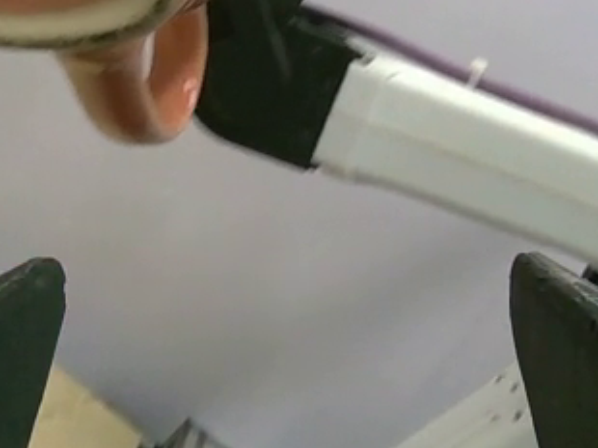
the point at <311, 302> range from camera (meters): 0.705
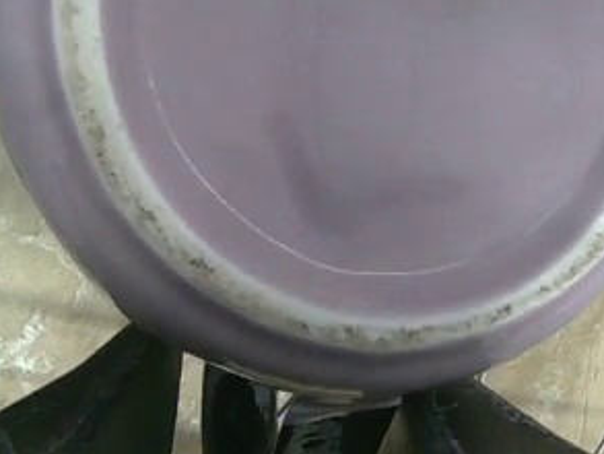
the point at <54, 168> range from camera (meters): 0.076
